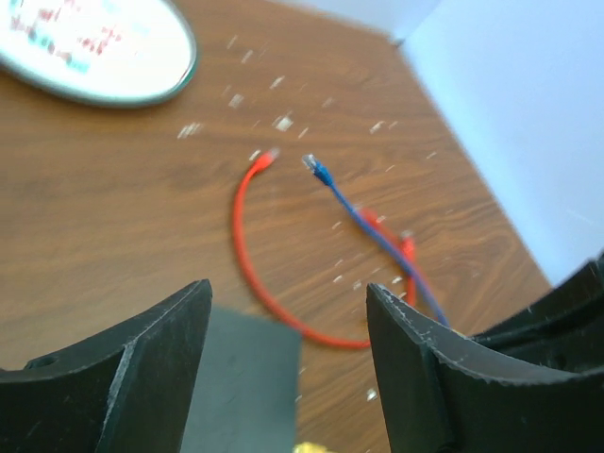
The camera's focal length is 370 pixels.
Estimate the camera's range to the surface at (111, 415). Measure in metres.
0.072 m
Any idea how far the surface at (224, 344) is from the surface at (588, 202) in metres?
0.707 m
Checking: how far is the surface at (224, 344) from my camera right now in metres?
0.257 m
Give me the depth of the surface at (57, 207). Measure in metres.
0.261 m
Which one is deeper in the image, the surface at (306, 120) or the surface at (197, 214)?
The surface at (306, 120)
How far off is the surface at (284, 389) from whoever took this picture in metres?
0.266 m
